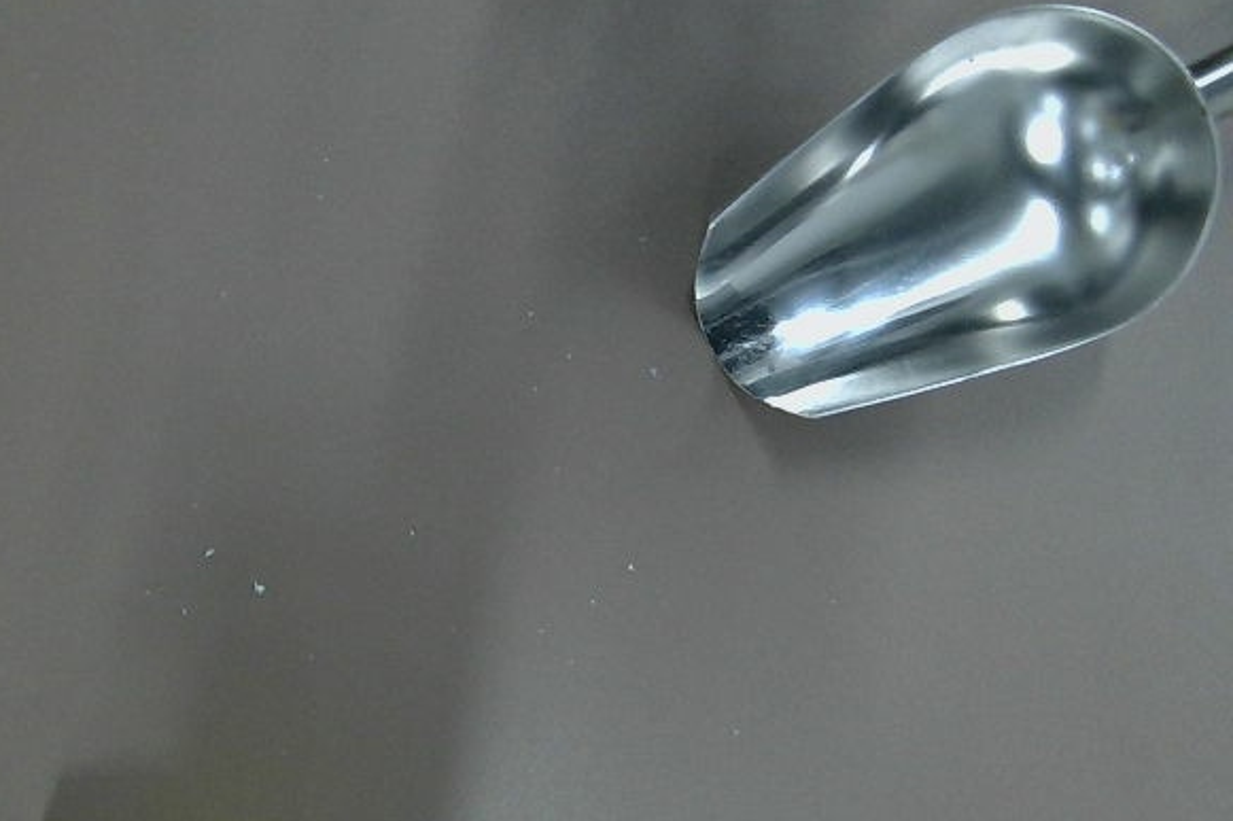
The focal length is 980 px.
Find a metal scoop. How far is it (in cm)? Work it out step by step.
Location: (1009, 198)
Opposite edges: (926, 54), (1019, 363)
Apparent size = √((1019 − 926)² + (363 − 54)²) = 323 px
Physical size ≈ 9.5 cm
Depth = focal length × physical size ÷ apparent size = 980 × 9.5 ÷ 323 = 28.8 cm
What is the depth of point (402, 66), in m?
0.320
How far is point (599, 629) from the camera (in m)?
0.315
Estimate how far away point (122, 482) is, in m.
0.315
